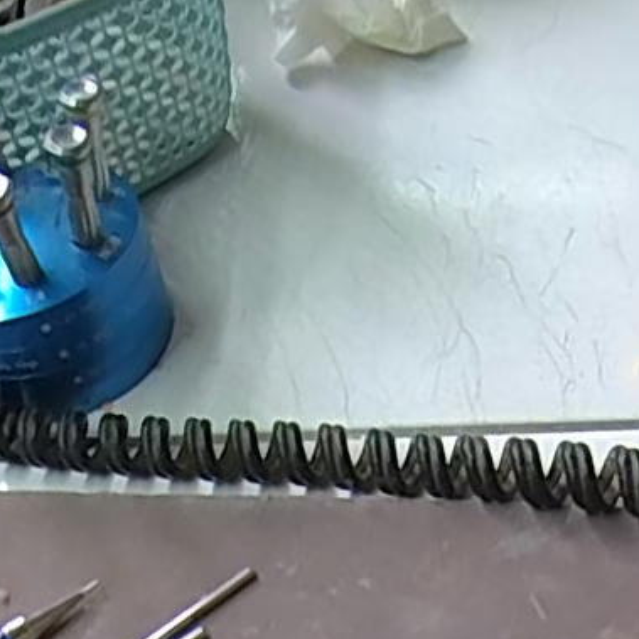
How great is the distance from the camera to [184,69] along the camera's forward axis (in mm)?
285

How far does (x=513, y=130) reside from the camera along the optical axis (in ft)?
1.011

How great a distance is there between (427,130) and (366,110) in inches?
0.94

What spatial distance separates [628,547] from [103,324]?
12.8 centimetres

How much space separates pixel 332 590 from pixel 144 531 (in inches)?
1.74

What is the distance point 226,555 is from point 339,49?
19.8cm

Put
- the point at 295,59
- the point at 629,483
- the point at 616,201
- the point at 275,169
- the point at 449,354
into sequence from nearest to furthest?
the point at 629,483 < the point at 449,354 < the point at 616,201 < the point at 275,169 < the point at 295,59

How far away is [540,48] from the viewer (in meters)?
0.342

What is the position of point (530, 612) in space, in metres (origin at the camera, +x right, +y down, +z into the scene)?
(0.041, 0.058, 0.192)

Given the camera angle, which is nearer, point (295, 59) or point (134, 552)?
point (134, 552)

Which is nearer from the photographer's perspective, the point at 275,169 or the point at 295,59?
the point at 275,169

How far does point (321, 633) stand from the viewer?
0.639ft

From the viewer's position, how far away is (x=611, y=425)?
0.227 m

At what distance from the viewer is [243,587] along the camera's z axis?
204 mm

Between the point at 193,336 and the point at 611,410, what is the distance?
10.8 centimetres

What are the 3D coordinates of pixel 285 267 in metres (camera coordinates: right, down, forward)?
(-0.009, -0.015, 0.279)

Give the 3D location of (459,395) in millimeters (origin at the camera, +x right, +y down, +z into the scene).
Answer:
(34, 18, 238)

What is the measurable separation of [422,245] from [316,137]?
0.064m

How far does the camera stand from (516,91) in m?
0.325

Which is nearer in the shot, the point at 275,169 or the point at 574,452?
the point at 574,452

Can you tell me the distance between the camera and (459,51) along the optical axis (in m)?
0.344

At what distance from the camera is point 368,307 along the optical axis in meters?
0.262

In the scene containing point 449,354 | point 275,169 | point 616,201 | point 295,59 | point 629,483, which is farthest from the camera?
point 295,59
